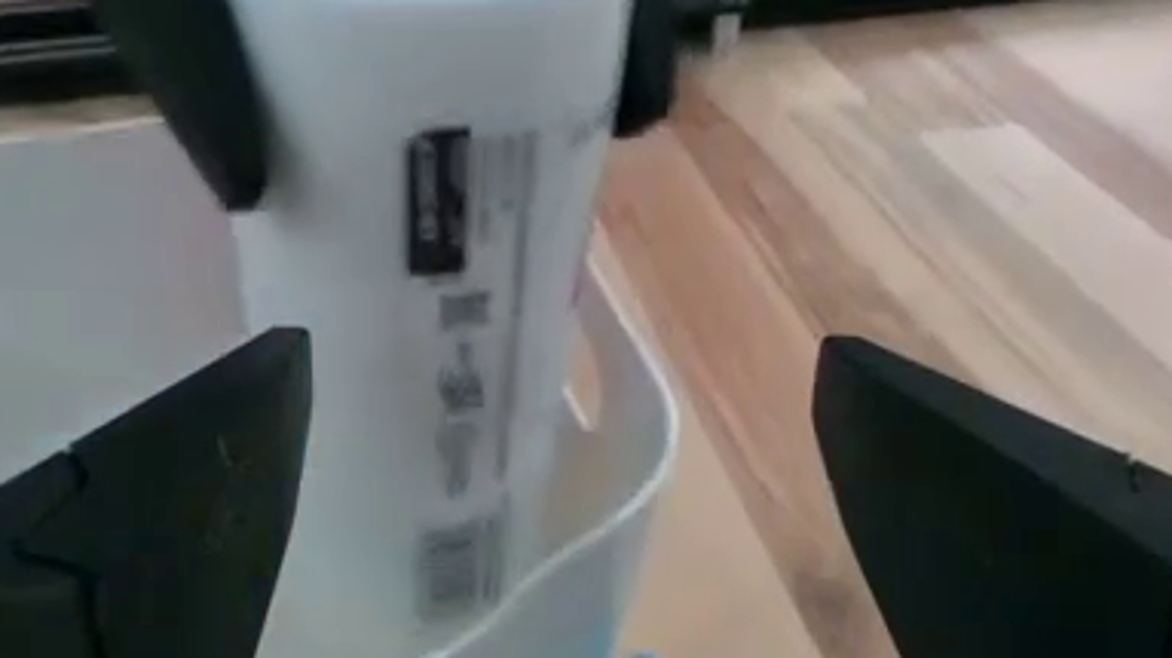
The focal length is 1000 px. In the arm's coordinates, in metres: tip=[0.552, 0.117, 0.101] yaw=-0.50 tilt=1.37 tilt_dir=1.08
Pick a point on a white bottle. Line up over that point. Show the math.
White bottle: pixel (414, 169)
Going straight down, the gripper lands: below the image
Offset right in the image ≈ -0.015 m
Offset up in the image ≈ 0.007 m
Image right, in the arm's axes = (cos(yaw), sin(yaw)) = (cos(-0.50), sin(-0.50)) = (0.878, -0.479)
Image up, in the arm's axes = (-sin(yaw), cos(yaw)) = (0.479, 0.878)
Move = offset right × image right + offset up × image up = -0.015 × (0.878, -0.479) + 0.007 × (0.479, 0.878) = (-0.010, 0.013) m
New position = tip + move = (0.552, 0.117) + (-0.010, 0.013) = (0.542, 0.130) m
Length of the move = √((-0.010)² + 0.013²) = 0.016 m
Already lined up (within 0.02 m)? 0.016 < 0.02, so yes
